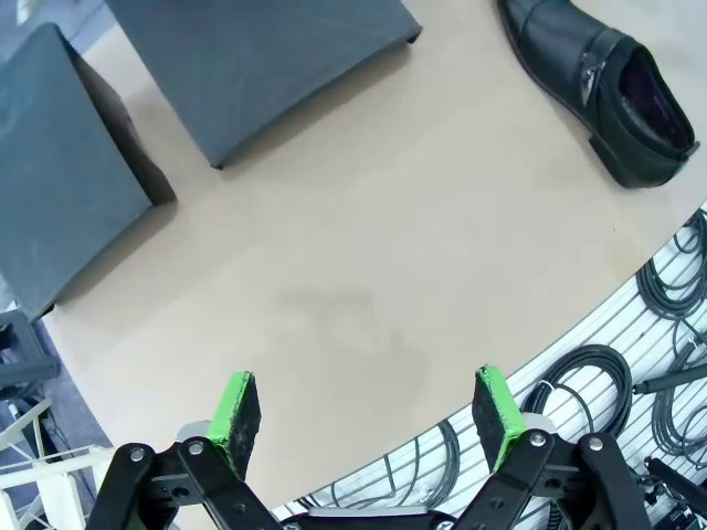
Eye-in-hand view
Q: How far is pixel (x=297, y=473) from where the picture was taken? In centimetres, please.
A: Estimated at 37.2 centimetres.
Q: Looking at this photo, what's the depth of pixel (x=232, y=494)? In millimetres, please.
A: About 80 millimetres from the camera.
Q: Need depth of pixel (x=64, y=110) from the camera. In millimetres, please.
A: Maybe 285 millimetres.
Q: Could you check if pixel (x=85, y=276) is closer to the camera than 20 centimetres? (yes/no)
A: no
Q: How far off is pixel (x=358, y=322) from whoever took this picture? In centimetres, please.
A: Approximately 36.4 centimetres.
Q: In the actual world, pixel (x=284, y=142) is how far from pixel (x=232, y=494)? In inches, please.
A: Just about 13.2 inches.
